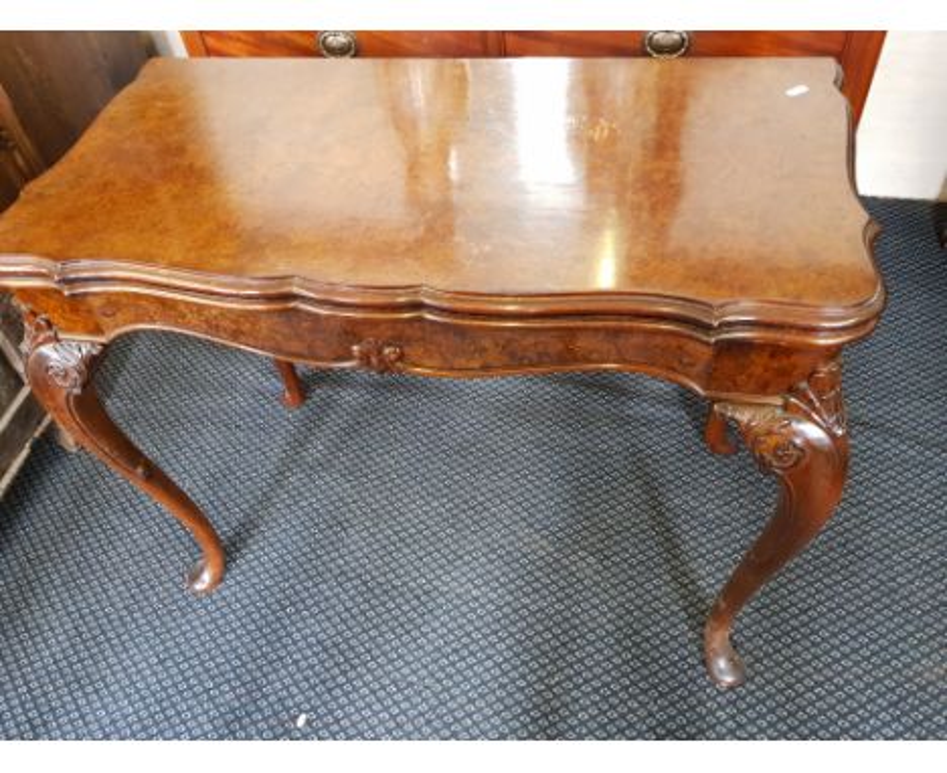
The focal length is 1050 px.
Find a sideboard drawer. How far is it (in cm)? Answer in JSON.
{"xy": [684, 47], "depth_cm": 148.4}
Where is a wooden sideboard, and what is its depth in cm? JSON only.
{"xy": [559, 43], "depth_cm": 151.6}
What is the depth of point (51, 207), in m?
1.102
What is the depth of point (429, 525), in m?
1.455
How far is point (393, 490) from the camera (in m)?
1.500
